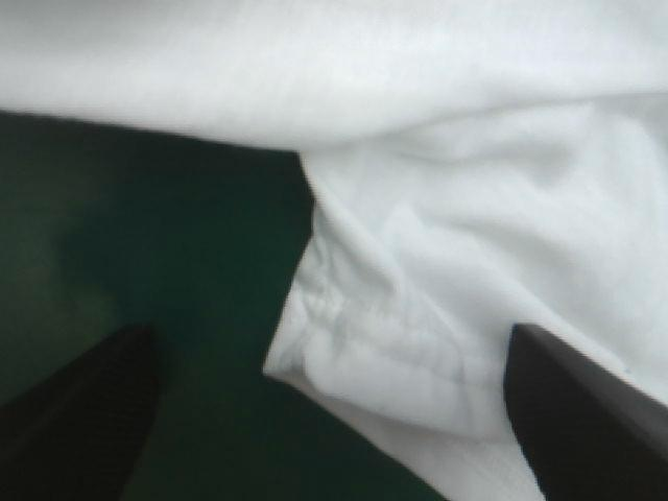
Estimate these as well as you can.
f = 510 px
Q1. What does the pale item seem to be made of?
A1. It seems to be made of soft, thin fabric.

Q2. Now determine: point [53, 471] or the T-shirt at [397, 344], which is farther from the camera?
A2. Ranking point [53, 471] and the T-shirt at [397, 344] by depth, the farther comes out as the T-shirt at [397, 344].

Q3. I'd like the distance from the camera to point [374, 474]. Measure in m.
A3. The range from the camera to point [374, 474] is 0.135 meters.

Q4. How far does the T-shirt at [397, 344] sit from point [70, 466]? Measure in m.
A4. As the crow flies, point [70, 466] to the T-shirt at [397, 344] is 0.064 meters.

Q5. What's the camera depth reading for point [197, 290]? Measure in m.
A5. The range from the camera to point [197, 290] is 0.116 meters.

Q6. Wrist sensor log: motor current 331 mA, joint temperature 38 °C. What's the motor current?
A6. 331 mA

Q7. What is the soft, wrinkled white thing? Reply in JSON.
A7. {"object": "piece of white cloth"}

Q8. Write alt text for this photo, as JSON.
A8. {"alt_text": "Close-up of creased white cloth over a dark green surface, with two dark gripper fingers at the lower edges."}

